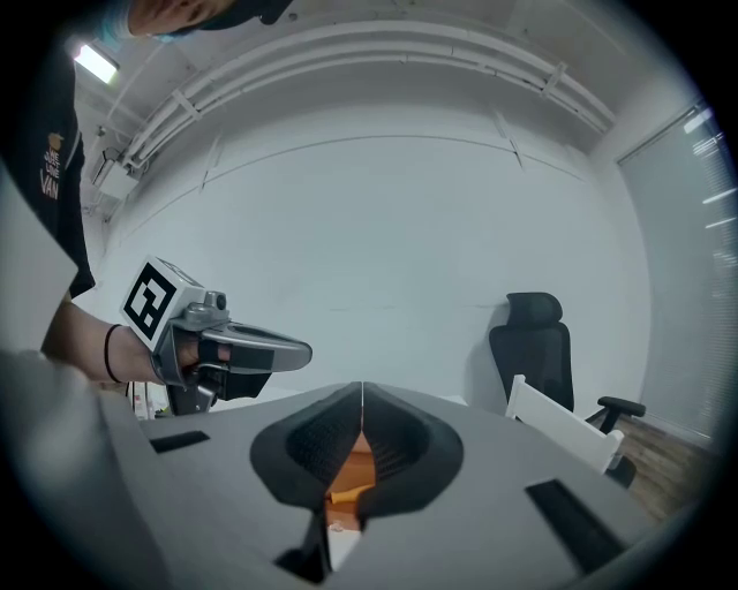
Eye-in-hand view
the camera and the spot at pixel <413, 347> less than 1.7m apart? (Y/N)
Y.
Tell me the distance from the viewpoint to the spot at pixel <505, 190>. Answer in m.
0.813m.
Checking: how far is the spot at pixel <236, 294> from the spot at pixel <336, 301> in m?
0.624m.
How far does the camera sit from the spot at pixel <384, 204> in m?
0.854m.
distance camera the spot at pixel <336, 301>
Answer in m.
0.842m.
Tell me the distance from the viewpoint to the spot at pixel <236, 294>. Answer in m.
0.889m.
